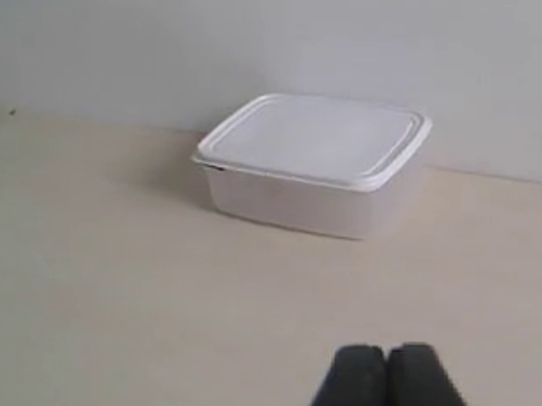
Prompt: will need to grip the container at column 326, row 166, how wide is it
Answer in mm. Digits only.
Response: 186

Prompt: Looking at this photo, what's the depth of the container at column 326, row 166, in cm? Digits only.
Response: 69.3

